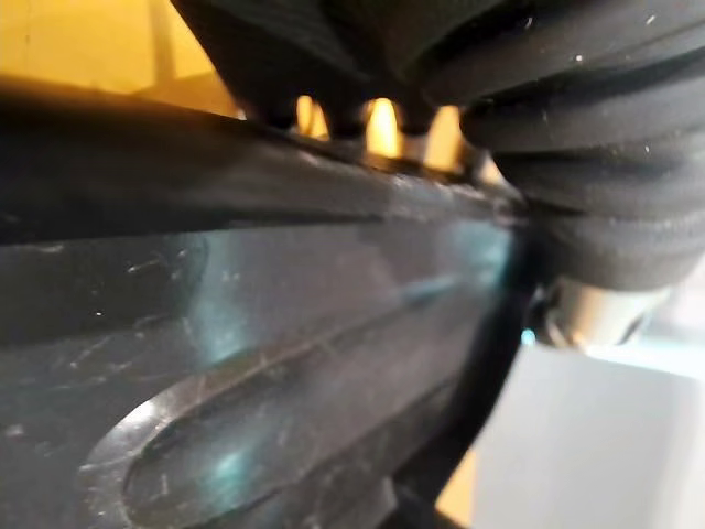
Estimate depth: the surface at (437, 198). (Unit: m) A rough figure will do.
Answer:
That's 0.09m.
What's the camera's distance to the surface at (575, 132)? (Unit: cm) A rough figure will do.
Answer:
Somewhere near 6cm.
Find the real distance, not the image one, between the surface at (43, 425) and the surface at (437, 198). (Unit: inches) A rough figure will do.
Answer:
~3in
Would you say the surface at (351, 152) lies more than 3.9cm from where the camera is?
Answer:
Yes
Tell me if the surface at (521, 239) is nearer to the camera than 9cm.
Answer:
No
